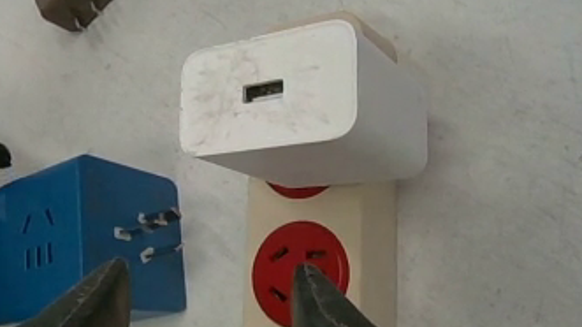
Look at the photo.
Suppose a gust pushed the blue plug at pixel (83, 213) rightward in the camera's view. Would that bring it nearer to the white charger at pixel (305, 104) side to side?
yes
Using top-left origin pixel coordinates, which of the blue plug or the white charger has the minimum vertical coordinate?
the white charger
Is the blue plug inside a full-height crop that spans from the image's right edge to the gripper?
no
